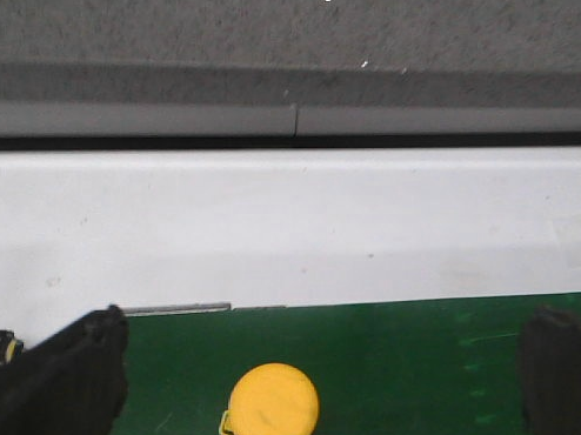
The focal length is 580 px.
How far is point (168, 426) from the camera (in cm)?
30.4
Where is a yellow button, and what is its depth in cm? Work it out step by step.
Position in the image: (273, 407)
Opposite edges: (228, 409), (318, 409)
Apparent size = 318 - 228 = 90 px
Real size ≈ 4.0 cm
Depth = focal length · real size / apparent size = 580 · 4.0 / 90 = 25.8 cm
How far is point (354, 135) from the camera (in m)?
0.515
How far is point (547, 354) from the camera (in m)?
0.095
